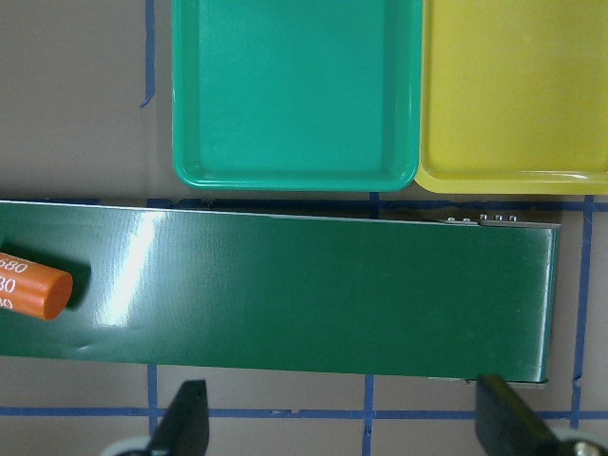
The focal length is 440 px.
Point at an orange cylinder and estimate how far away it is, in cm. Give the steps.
Location: (34, 290)
Edge pixels: (24, 312), (38, 264)
Apparent size = √((38 − 24)² + (312 − 264)²) = 50 px
Actual size ≈ 4.5 cm
Depth = focal length × actual size / apparent size = 440 × 4.5 / 50 = 39.6 cm
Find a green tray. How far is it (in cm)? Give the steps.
Location: (296, 92)
Edge pixels: (174, 95), (419, 95)
Apparent size = 419 − 174 = 245 px
Actual size ≈ 24.7 cm
Depth = focal length × actual size / apparent size = 440 × 24.7 / 245 = 44.4 cm
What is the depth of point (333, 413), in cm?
50.0
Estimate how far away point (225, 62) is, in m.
0.467
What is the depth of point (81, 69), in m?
0.471
